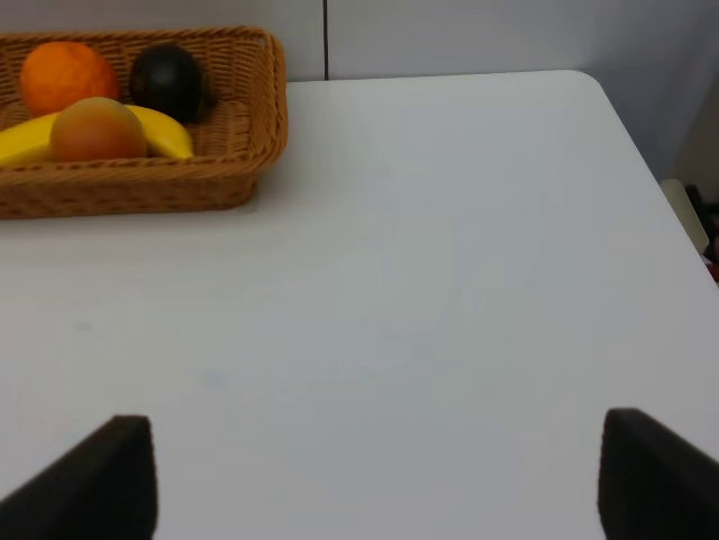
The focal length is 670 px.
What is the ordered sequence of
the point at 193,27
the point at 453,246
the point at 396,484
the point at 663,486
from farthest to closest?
the point at 193,27, the point at 453,246, the point at 396,484, the point at 663,486

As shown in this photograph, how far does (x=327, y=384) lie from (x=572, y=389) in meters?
0.150

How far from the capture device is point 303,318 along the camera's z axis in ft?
1.488

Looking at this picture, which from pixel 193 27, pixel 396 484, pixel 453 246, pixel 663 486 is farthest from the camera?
pixel 193 27

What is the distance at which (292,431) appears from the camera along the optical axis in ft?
1.300

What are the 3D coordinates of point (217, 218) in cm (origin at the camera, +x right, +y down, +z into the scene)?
(-10.7, -4.3, 52.0)

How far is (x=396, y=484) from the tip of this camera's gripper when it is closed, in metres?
0.269

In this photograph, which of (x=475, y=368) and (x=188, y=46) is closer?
(x=475, y=368)

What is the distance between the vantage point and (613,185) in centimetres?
54.7

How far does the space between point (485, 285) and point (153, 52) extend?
336 millimetres

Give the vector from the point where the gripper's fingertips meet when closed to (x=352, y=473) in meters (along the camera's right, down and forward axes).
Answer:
(-0.007, 0.080, 0.259)

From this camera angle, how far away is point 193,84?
22.59 inches

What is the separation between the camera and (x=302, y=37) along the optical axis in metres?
0.626

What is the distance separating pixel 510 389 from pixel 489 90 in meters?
0.331

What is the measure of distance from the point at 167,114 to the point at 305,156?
0.121m

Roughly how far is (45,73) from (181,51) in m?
0.109

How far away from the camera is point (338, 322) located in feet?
1.481

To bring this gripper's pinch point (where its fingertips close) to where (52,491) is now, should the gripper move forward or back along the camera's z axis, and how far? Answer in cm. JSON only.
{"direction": "back", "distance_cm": 3.1}

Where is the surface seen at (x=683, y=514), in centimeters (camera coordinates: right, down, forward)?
(4.5, 3.3, 9.4)

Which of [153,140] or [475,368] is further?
[153,140]

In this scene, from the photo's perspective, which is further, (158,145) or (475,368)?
(158,145)

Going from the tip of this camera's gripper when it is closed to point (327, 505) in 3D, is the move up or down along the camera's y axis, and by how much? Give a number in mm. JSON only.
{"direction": "down", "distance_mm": 94}

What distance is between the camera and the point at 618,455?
11.2 centimetres

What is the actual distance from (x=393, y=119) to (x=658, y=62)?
0.270m

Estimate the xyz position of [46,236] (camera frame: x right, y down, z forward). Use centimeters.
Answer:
(-23.0, -2.8, 50.7)

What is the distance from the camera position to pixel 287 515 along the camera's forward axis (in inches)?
14.28

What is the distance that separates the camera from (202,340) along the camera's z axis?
441mm
